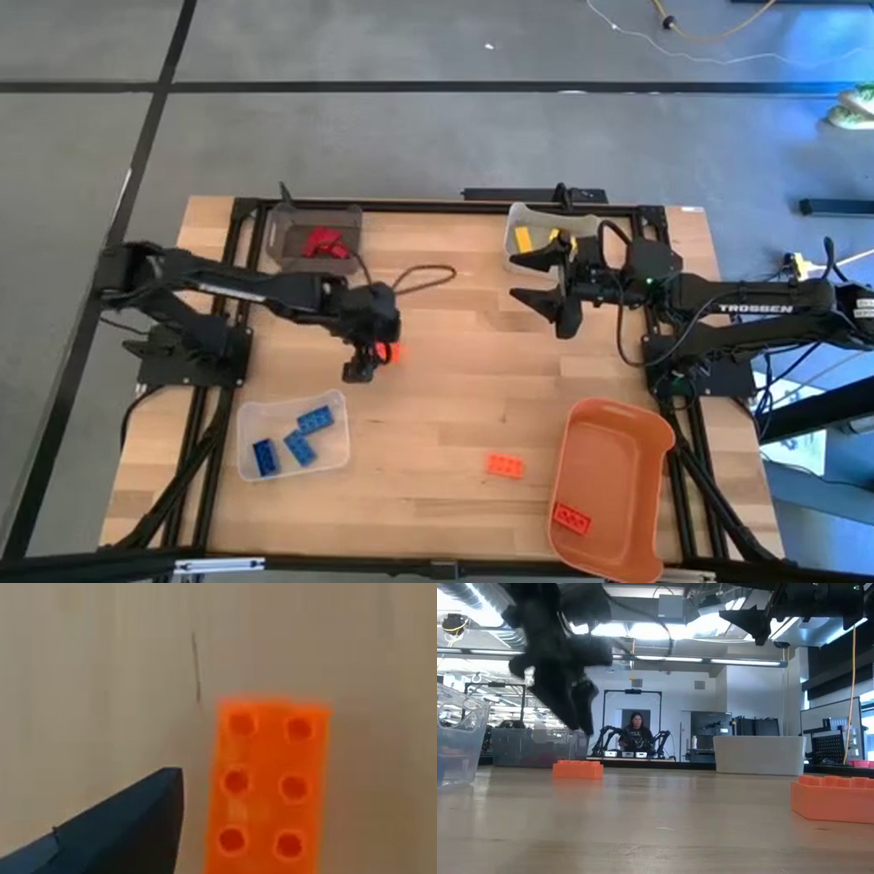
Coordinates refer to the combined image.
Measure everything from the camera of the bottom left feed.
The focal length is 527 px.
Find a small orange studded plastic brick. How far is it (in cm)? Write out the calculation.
Pixel: (270, 810)
Edge pixels: (209, 806), (322, 816)
Apparent span = √((322 - 209)² + (816 - 806)²) = 113 px
True span ≈ 3.2 cm
Distance from the camera = focal length · true span / apparent span = 527 · 3.2 / 113 = 14.9 cm
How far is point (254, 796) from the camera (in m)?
0.15
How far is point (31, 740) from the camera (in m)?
0.18
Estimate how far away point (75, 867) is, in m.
0.07
